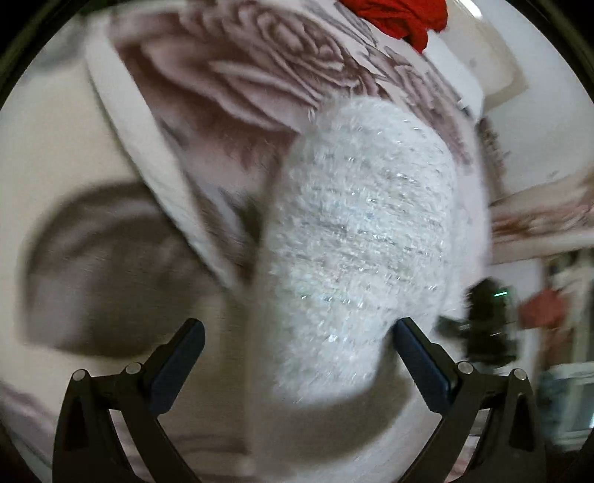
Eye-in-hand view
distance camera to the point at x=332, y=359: 9.8cm
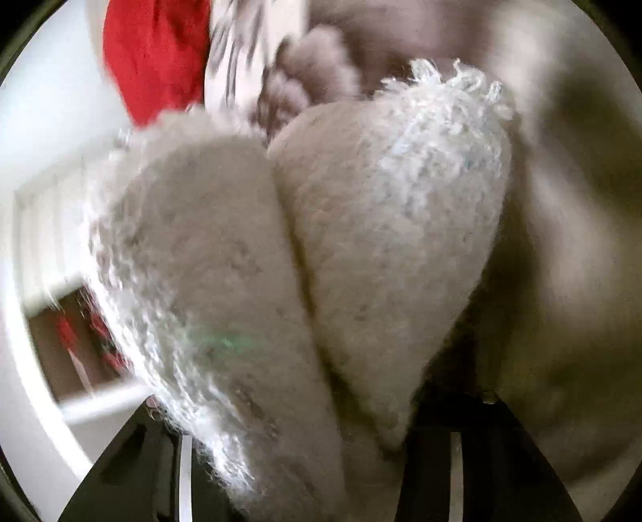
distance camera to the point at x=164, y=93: 57.5cm
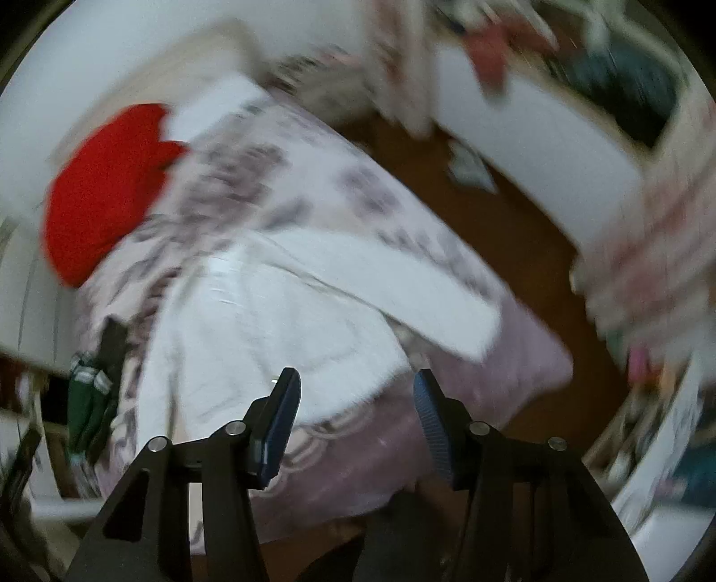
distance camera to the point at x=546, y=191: 110.8cm
